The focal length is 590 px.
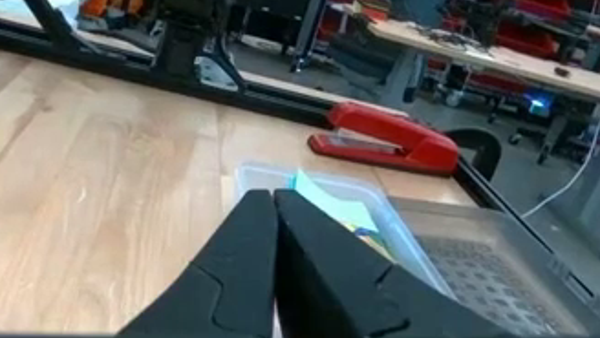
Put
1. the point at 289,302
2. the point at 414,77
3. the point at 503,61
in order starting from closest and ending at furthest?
the point at 289,302, the point at 503,61, the point at 414,77

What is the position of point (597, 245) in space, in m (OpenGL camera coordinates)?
(1.340, -0.340, -2.979)

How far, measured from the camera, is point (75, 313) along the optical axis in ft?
1.10

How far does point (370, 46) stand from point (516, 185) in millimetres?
1099

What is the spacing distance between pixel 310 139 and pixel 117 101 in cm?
22.7

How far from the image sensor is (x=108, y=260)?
0.39m

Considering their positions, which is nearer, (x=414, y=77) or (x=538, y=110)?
(x=414, y=77)

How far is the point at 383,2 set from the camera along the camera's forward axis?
125.02 inches

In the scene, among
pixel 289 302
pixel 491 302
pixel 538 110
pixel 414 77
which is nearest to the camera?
pixel 289 302

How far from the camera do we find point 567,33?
384.9 cm

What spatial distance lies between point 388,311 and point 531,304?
490 mm

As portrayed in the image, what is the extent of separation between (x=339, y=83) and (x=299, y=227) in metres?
3.61

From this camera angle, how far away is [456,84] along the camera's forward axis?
15.051 ft

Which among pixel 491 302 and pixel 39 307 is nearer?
pixel 39 307

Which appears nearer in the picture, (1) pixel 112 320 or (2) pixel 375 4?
(1) pixel 112 320

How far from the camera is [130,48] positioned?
767 millimetres

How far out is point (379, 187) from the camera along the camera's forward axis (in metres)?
0.66

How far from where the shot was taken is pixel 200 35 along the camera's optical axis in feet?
2.35

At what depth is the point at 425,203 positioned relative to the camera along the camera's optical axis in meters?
0.57

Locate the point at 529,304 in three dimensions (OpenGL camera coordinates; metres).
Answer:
(0.179, -0.106, -0.515)

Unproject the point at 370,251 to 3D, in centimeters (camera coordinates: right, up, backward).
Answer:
(0.9, -1.1, -8.3)

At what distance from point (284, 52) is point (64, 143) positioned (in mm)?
3382

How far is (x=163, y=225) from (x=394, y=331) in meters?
0.40
